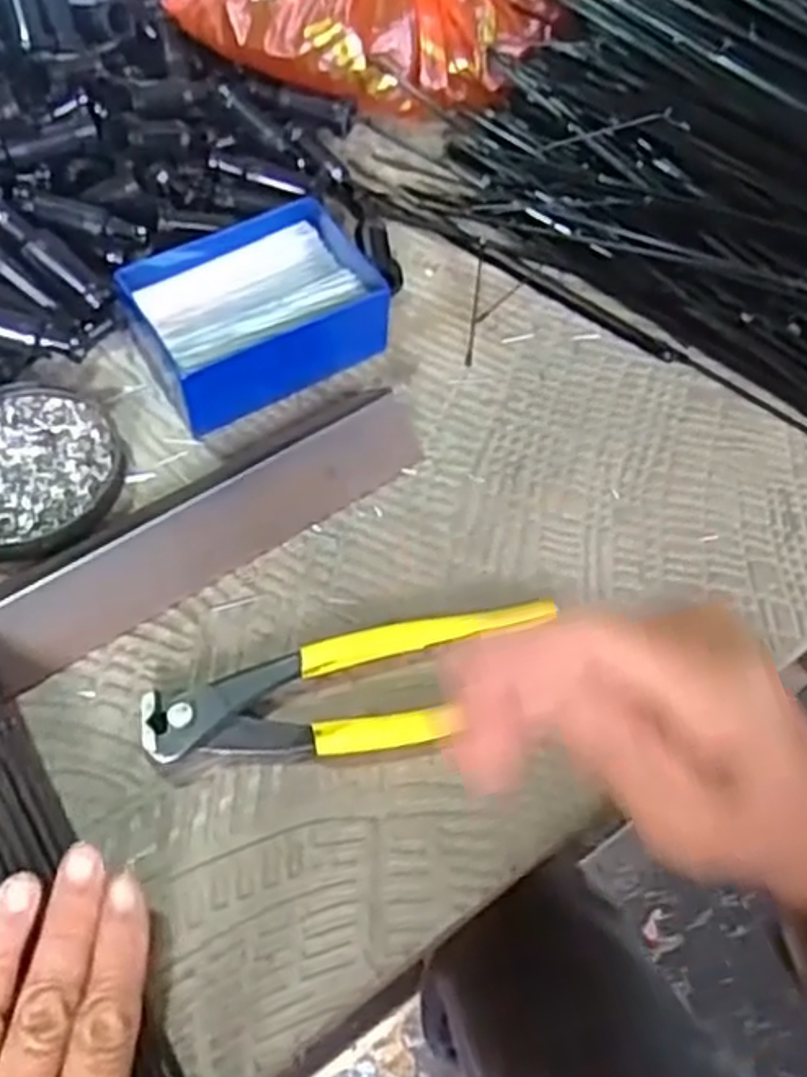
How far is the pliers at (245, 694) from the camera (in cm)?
37.4
